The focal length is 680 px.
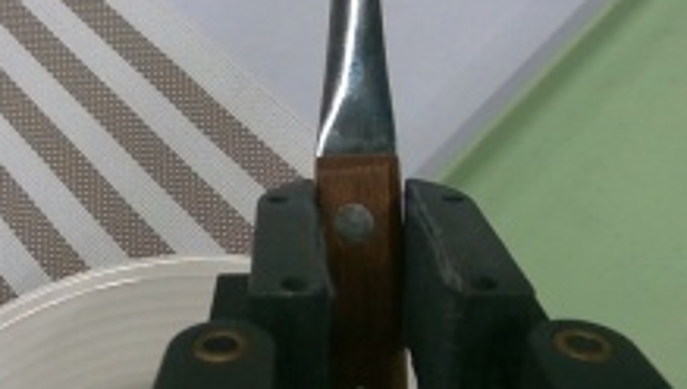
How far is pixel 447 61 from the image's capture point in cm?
23.8

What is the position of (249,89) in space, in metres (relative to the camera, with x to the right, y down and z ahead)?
(-0.034, -0.037, 0.240)

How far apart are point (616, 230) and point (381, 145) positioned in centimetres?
13.2

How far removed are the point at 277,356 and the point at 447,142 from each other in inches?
6.23

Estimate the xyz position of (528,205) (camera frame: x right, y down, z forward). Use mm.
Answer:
(56, 3, 211)

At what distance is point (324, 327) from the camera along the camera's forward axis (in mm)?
75

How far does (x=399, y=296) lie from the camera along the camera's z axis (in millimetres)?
94

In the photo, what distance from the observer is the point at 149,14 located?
10.16 inches

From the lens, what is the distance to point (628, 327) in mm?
193

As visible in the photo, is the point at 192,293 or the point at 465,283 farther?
the point at 192,293

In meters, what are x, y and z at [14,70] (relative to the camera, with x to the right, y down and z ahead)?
(-0.126, -0.047, 0.252)

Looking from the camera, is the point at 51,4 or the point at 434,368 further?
the point at 51,4

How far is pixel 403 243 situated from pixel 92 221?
15.6 cm

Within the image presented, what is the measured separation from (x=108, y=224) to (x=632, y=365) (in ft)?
0.613

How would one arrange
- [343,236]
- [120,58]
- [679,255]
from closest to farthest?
[343,236], [679,255], [120,58]

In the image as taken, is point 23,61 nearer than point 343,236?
No

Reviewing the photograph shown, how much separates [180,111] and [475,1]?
0.113 metres

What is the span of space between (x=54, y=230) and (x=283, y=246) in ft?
0.539

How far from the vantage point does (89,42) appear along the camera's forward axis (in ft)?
0.835

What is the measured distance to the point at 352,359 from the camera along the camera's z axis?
9.2 cm

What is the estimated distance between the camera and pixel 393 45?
24.3 centimetres

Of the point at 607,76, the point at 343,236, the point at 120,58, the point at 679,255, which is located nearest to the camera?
the point at 343,236

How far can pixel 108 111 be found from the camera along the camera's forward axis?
0.788 feet
